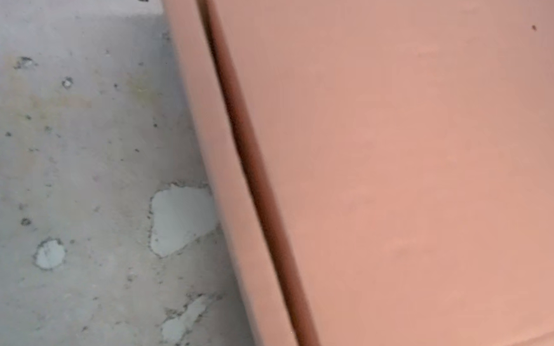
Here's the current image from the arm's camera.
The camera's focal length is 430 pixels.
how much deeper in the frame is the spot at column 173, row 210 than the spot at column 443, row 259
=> about 4.3 centimetres
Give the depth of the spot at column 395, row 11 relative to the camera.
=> about 12.5 centimetres
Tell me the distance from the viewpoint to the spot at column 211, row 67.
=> about 10.6 centimetres
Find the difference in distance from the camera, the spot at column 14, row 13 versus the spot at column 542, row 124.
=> about 4.2 centimetres
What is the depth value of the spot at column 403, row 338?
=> about 7.9 centimetres
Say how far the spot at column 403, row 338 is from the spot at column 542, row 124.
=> about 7.6 centimetres
